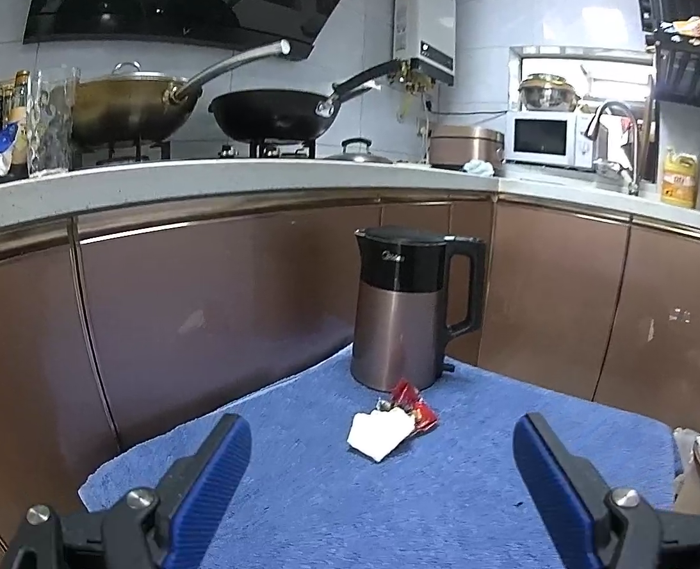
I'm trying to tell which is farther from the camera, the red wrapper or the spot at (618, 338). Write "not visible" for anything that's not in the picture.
the spot at (618, 338)

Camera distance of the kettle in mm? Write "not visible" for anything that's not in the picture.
563 millimeters

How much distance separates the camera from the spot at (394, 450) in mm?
450 millimeters

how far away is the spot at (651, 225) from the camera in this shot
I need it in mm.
862 millimeters

